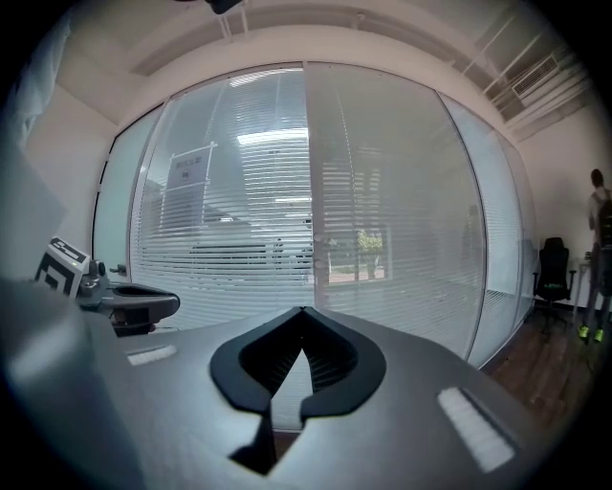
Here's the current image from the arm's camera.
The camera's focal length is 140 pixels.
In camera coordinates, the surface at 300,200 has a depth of 18.5 in.
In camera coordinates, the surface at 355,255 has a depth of 17.9 in.
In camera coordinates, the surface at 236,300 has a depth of 18.4 in.
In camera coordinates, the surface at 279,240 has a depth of 18.6 in.
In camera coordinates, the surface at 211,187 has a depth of 19.0 in.
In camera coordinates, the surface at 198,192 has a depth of 18.9 in.
